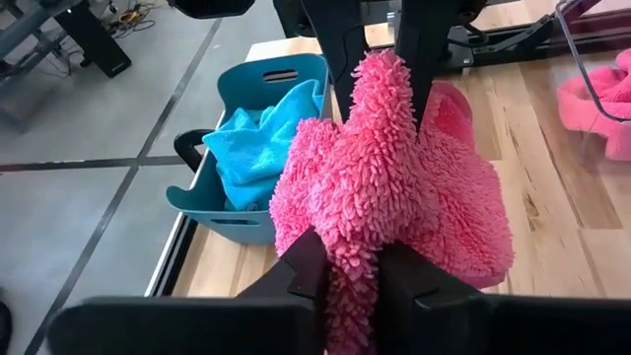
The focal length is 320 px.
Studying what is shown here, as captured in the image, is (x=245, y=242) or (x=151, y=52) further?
(x=151, y=52)

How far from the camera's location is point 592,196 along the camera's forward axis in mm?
372

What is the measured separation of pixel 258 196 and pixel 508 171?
333 millimetres

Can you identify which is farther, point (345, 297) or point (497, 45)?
point (497, 45)

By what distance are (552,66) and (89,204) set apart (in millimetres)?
2292

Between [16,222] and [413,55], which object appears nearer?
[413,55]

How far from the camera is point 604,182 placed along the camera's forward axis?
0.377 metres

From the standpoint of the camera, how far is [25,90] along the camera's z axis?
3.126 metres

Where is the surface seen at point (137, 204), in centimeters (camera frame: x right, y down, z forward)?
(-102.9, 13.9, 181.5)

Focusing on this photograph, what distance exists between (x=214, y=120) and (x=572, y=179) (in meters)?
2.015

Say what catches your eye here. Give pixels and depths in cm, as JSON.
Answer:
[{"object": "teal towel", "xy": [258, 138], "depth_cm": 45.2}]

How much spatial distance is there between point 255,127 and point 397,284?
1.467ft

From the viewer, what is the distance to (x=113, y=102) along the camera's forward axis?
102.56 inches

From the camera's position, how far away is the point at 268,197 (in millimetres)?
432

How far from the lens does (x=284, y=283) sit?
0.063m

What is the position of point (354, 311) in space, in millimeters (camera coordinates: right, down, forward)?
(9, 32, 78)

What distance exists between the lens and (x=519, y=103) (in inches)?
18.82

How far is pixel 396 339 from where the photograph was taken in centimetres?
7.1
